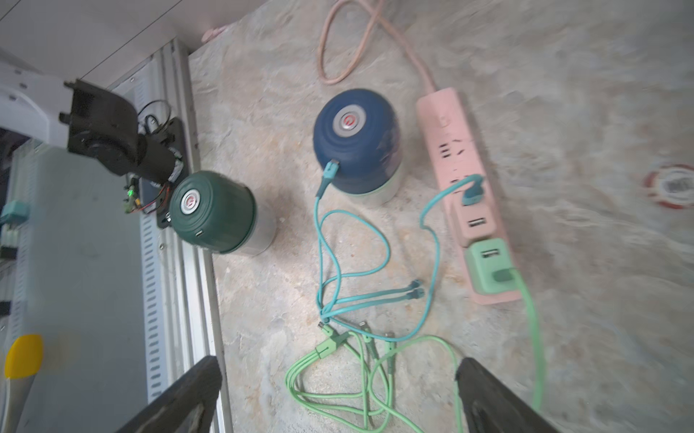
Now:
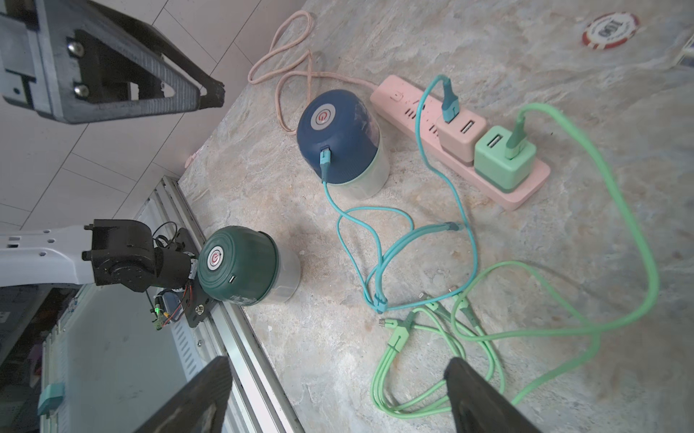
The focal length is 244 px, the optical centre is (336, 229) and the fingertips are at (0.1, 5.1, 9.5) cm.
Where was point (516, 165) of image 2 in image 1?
[492, 290]
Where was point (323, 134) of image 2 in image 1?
[340, 144]
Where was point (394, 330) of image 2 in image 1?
[326, 339]
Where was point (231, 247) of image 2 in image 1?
[208, 200]
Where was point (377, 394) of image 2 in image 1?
[291, 376]
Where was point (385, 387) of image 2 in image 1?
[299, 373]
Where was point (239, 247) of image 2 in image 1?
[216, 205]
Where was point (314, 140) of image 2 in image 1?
[329, 142]
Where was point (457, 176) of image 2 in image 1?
[450, 239]
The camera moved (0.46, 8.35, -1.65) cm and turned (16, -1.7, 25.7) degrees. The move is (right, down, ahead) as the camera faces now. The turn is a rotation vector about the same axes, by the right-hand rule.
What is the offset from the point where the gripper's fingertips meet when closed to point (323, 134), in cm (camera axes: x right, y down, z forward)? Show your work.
Match in image 1: (340, 144)
Lens distortion: small
With the camera's turn undone = (340, 144) rotated by (-16, 1.7, -25.7) degrees = (326, 218)
Disparity in y = 218 - 134 = 84 px
Pixels from centre = 218 - 229 = -11 px
Depth = (focal length · move down - pixels from centre · move ahead) / disparity = (244 · 8.35 - (-11) · (-1.65)) / 84 = (2037.4 - 18.15) / 84 = 2019.25 / 84 = 24.0 cm
Right of the camera ≈ -1.2 cm
Down from the camera ≈ -8.7 cm
From the fingertips = (right, down, depth) - fingertips = (-1.2, -8.7, 24.0) - (0.1, 5.1, 9.5) = (-1.3, -13.8, 14.5) cm
Between the fingers? no
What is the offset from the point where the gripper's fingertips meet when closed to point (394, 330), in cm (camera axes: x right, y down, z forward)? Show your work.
Match in image 1: (326, 339)
Lens distortion: small
With the camera's turn undone = (326, 339) rotated by (-16, 1.7, -25.7) degrees = (407, 423)
Disparity in y = 423 - 330 = 93 px
Pixels from centre = 423 - 229 = 194 px
Depth = (focal length · move down - pixels from centre · move ahead) / disparity = (244 · 8.35 - 194 · (-1.65)) / 93 = (2037.4 - (-320.1)) / 93 = 2357.5 / 93 = 25.3 cm
Right of the camera ≈ 6.1 cm
Down from the camera ≈ 9.8 cm
From the fingertips = (right, down, depth) - fingertips = (6.1, 9.8, 25.3) - (0.1, 5.1, 9.5) = (6.0, 4.7, 15.8) cm
Between the fingers? no
